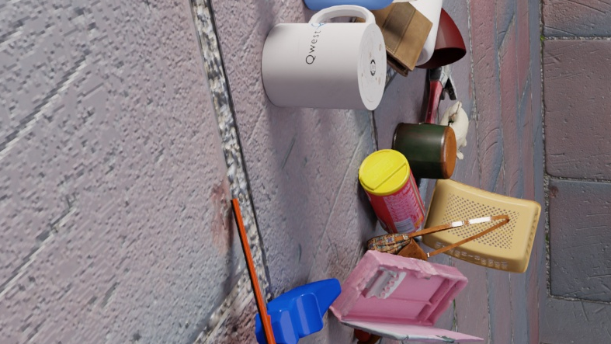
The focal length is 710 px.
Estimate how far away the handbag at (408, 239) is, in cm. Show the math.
Endpoints: (366, 247), (509, 220)
Actual size ≈ 19.4 cm
Apparent size = √((509 − 366)² + (247 − 220)²) = 146 px
Depth = focal length × actual size ÷ apparent size = 710 × 19.4 ÷ 146 = 94.3 cm
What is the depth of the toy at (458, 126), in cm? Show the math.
Endpoints: (443, 113), (463, 157)
Actual size ≈ 8.1 cm
Apparent size = √((463 − 443)² + (157 − 113)²) = 48 px
Depth = focal length × actual size ÷ apparent size = 710 × 8.1 ÷ 48 = 119.8 cm
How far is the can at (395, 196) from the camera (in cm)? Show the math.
Endpoints: (375, 151), (406, 233)
Actual size ≈ 11.8 cm
Apparent size = √((406 − 375)² + (233 − 151)²) = 88 px
Depth = focal length × actual size ÷ apparent size = 710 × 11.8 ÷ 88 = 95.2 cm
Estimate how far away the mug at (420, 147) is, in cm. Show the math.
Endpoints: (391, 148), (457, 148)
Actual size ≈ 10.1 cm
Apparent size = 457 − 391 = 66 px
Depth = focal length × actual size ÷ apparent size = 710 × 10.1 ÷ 66 = 108.7 cm
